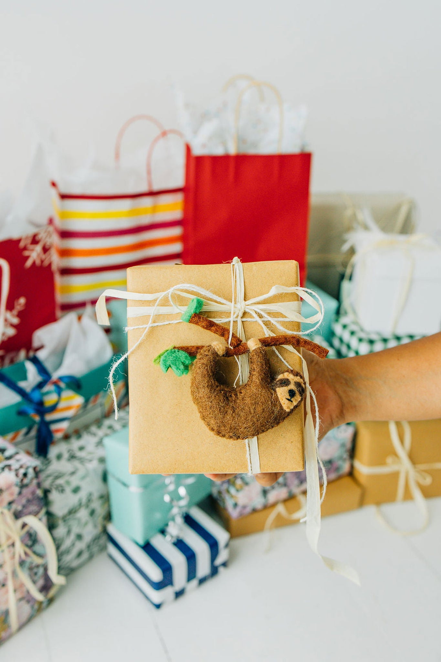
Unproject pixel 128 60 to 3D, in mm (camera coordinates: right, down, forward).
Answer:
(-228, -667, 1225)

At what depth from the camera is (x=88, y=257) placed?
3.64 feet

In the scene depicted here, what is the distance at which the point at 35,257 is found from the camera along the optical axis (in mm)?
1004

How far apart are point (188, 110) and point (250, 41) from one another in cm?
46

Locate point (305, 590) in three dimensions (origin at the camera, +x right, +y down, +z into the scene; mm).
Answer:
(168, 514, 981)

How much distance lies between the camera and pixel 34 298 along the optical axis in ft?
3.38

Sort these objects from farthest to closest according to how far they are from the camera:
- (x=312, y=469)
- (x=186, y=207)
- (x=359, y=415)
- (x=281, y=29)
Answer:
(x=281, y=29), (x=186, y=207), (x=359, y=415), (x=312, y=469)

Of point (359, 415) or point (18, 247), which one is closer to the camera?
point (359, 415)

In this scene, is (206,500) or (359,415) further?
(206,500)

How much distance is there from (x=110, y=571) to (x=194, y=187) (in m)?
0.83

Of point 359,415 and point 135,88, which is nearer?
point 359,415

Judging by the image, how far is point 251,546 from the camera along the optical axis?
109cm

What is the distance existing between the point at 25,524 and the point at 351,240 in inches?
39.9

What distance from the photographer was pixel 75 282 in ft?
3.69

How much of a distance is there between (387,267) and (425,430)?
0.40 m

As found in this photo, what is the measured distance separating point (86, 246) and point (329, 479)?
79 cm

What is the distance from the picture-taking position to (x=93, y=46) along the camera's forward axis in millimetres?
1173

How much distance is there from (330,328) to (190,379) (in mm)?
831

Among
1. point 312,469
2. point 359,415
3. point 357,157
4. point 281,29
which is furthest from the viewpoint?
point 357,157

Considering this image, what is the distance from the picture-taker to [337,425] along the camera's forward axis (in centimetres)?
73

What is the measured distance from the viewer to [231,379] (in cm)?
55

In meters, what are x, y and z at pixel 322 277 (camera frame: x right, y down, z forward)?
(0.30, -0.16, 1.47)

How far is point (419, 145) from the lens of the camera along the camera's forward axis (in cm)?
175
